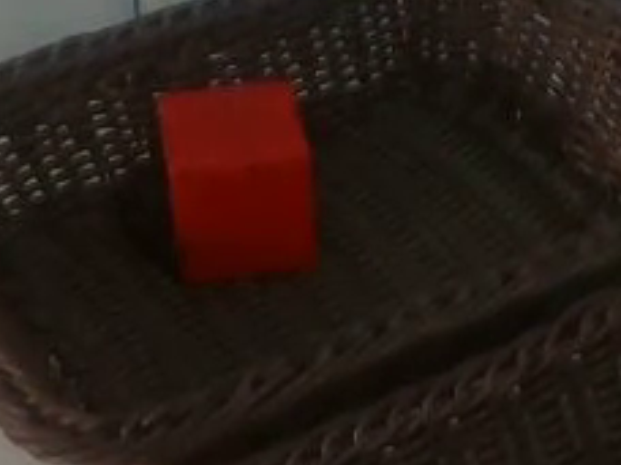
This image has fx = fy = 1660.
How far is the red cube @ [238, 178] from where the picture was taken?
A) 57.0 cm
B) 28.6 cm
A
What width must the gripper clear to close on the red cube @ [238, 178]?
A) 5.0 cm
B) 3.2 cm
A
